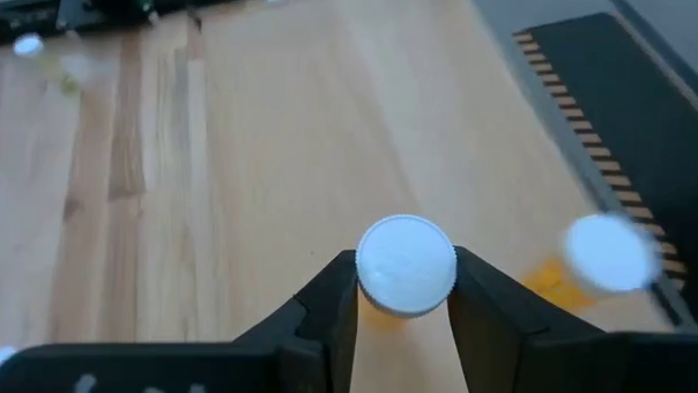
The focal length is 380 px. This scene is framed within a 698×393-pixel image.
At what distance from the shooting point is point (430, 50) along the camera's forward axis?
0.820ft

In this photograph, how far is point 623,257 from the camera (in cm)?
11.3

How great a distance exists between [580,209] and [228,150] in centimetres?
19.6

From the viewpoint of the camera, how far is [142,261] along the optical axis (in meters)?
0.353

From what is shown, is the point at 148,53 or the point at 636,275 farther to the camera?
the point at 148,53

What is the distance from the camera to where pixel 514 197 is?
0.634 feet

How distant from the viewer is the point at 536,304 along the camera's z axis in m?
0.069

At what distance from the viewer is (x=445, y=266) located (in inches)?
3.57

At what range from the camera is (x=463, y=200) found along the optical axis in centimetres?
19.4

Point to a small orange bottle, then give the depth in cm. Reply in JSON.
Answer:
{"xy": [403, 266], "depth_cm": 9.1}

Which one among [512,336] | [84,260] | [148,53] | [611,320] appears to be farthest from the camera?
[148,53]

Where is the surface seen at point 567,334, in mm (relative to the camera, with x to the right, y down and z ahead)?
(35, 22, 58)

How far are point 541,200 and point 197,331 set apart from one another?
28.5 centimetres

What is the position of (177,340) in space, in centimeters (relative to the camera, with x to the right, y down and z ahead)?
(-14.4, 12.1, 31.6)

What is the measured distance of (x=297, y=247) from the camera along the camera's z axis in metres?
0.189

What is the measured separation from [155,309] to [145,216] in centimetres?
9.7

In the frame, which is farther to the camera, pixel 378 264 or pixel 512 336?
pixel 378 264

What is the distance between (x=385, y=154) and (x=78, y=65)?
485 mm
